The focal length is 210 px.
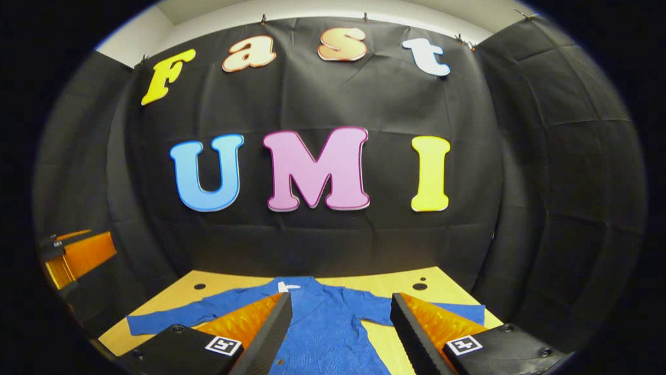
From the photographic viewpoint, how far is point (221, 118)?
66.7 cm

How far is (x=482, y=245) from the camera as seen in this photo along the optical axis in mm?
767

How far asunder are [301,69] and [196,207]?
0.717 m

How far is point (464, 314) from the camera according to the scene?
0.405m

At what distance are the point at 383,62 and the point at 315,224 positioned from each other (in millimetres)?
786

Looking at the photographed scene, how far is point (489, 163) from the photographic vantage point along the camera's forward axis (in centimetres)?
74.2

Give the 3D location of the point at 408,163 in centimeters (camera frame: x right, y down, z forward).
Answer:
(27.5, -10.2, 72.1)

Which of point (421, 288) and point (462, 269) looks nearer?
point (421, 288)

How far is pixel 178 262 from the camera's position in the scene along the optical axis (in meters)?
0.714

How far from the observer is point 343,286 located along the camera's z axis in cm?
68.8

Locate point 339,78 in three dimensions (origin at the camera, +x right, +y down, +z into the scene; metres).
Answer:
(0.021, -0.470, 0.688)

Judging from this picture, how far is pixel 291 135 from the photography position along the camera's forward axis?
0.689 m

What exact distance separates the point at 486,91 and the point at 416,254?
979mm

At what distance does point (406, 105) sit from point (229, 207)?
79.8cm

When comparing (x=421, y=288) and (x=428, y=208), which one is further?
(x=428, y=208)

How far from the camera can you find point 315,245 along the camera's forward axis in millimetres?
739

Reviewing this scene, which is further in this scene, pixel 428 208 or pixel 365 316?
pixel 428 208

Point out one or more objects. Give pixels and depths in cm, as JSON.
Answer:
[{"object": "wooden table", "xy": [179, 297], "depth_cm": 50.9}]
